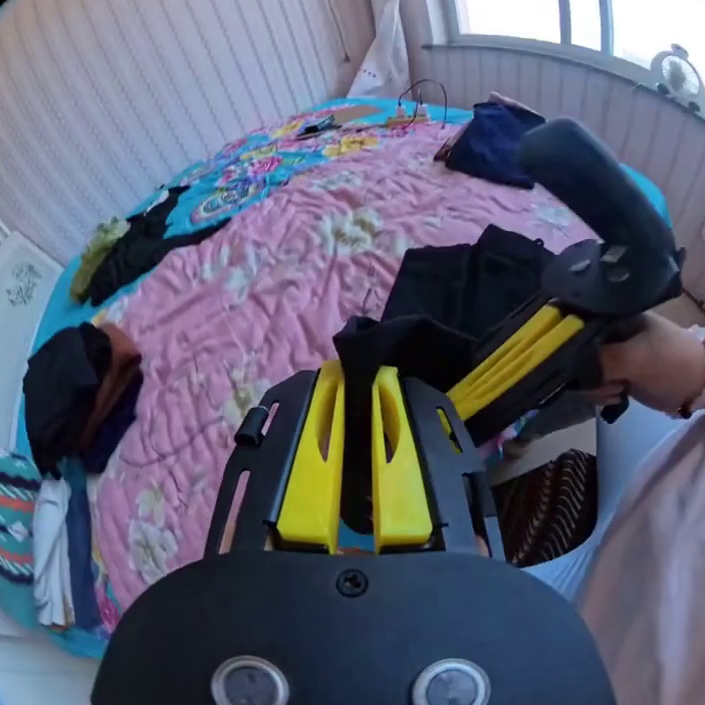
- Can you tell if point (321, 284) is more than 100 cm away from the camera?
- No
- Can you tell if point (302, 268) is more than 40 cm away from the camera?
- Yes
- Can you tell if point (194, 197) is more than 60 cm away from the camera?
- Yes
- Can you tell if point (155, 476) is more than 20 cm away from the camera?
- Yes
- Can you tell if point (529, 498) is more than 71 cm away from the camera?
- No
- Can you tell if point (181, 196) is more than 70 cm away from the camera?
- Yes
